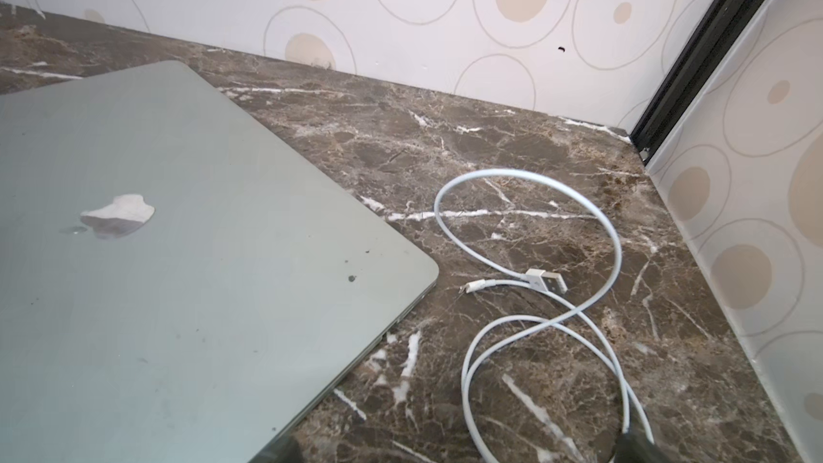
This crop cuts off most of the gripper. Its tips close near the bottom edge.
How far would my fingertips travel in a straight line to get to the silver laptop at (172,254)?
183 millimeters
